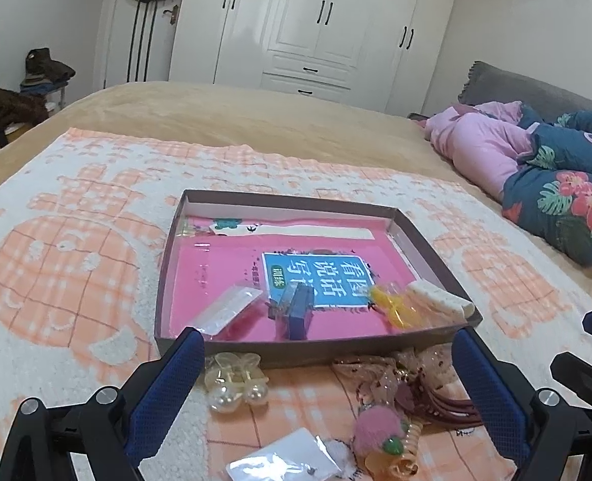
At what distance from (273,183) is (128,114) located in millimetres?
584

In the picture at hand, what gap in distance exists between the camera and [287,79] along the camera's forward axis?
2.449 meters

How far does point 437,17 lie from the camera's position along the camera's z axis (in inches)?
86.95

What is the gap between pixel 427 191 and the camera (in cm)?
66.3

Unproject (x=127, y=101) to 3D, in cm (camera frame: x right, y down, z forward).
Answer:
(-61.0, -49.0, 92.0)

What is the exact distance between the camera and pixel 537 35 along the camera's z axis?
1.322m

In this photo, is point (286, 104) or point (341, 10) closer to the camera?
point (286, 104)

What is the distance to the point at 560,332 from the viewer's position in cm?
31.1

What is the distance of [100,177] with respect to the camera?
0.428 meters

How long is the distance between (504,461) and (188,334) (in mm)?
258

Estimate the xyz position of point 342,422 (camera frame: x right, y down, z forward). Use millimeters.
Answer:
(31, 133, 200)

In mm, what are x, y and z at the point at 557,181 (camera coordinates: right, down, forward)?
(640, -152, 566)

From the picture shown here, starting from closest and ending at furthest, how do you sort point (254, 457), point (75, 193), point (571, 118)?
point (254, 457)
point (75, 193)
point (571, 118)

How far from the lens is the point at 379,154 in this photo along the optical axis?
2.839ft

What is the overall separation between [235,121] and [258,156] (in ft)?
1.102

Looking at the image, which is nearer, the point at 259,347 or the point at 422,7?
the point at 259,347

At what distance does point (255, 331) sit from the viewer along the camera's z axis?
0.864ft

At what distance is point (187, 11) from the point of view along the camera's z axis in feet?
6.368

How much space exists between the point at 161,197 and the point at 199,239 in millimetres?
116

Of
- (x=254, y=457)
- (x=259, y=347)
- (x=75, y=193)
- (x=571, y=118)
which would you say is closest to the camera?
(x=254, y=457)

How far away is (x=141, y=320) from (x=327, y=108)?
4.709 ft

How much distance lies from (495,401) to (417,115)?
263.9 centimetres

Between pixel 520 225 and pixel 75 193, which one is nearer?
pixel 75 193
